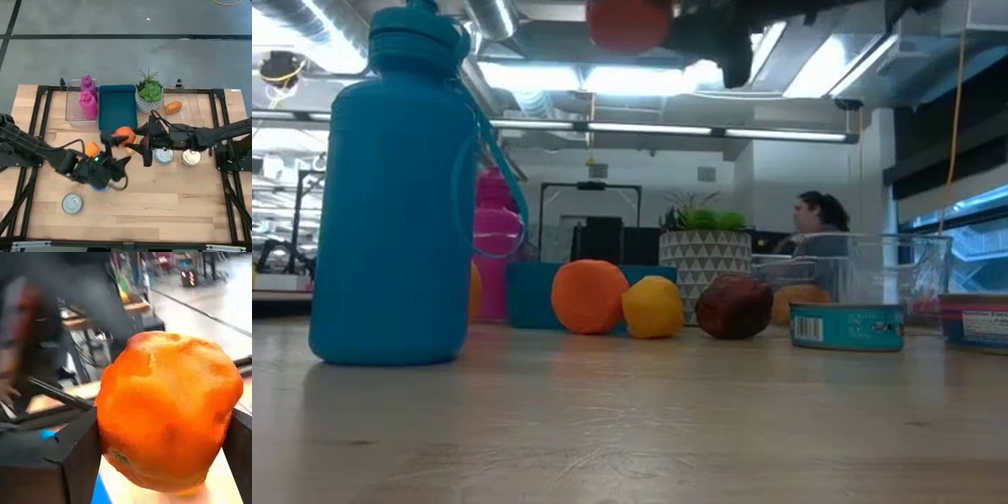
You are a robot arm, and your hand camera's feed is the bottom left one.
Given the orange located at column 165, row 420 and the spot at pixel column 245, row 287, return the one farther from the camera.
Answer:
Measured from the camera, the farther of the orange located at column 165, row 420 and the spot at pixel column 245, row 287 is the spot at pixel column 245, row 287.
I'd like the distance from the camera to the spot at pixel column 247, row 339. Answer in cm.
Answer:
The camera is separated from the spot at pixel column 247, row 339 by 262 cm.
In terms of distance from the camera, by what margin does the spot at pixel column 224, row 296 exceed the spot at pixel column 220, row 395 (cm)?
Answer:
In this image, the spot at pixel column 224, row 296 is behind the spot at pixel column 220, row 395 by roughly 437 cm.
How far does the spot at pixel column 76, row 483 sit from the orange located at column 165, row 420 (cm)?
Answer:
Straight-line distance, the orange located at column 165, row 420 to the spot at pixel column 76, row 483: 3 cm.
Which is the closer of the two, the spot at pixel column 76, row 483 or the spot at pixel column 211, row 324?
Answer:
Depth-wise, of the spot at pixel column 76, row 483 and the spot at pixel column 211, row 324, the nearer is the spot at pixel column 76, row 483.
how far away is the spot at pixel column 185, row 458 from the camera in this shot
Answer in cm.
Answer:
Seen from the camera, the spot at pixel column 185, row 458 lies at a depth of 8 cm.
